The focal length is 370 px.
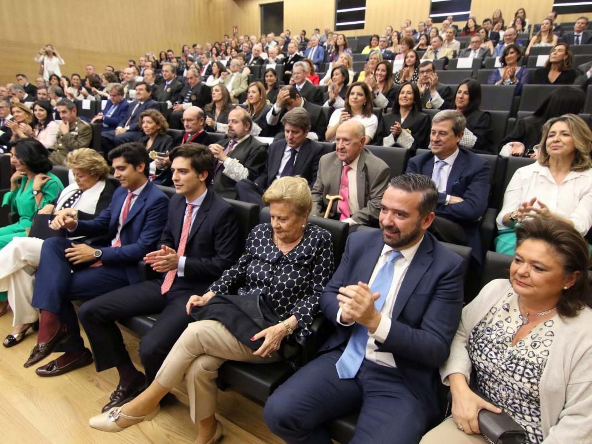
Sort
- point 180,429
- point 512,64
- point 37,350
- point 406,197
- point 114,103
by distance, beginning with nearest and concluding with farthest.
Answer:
1. point 406,197
2. point 180,429
3. point 37,350
4. point 512,64
5. point 114,103

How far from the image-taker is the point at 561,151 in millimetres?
1701

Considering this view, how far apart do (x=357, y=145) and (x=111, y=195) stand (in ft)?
4.82

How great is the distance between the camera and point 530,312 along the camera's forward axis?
1.04m

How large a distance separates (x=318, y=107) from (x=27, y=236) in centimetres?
244

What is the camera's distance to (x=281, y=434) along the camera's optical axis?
111 centimetres

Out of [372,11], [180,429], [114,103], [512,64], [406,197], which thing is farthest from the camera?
[372,11]

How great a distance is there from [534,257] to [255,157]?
6.70ft

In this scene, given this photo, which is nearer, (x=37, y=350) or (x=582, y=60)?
(x=37, y=350)

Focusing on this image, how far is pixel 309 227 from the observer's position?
1504 millimetres

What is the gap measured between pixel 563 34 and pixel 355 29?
6.08 metres

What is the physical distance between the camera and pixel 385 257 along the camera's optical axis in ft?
4.19

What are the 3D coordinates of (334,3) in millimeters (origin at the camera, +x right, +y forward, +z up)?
(1141, 11049, 6502)

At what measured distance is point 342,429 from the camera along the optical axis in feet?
3.70

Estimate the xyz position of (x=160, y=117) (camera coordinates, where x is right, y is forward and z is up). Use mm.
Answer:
(-1151, 3163, 885)

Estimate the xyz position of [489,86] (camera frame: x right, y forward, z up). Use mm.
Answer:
(1896, 3637, 1332)

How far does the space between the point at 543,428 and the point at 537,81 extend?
11.9 ft

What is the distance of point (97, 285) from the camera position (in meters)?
1.84

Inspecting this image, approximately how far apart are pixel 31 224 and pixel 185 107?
106 inches

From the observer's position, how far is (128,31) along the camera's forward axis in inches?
405

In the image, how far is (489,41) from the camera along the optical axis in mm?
5808

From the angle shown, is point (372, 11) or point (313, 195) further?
point (372, 11)
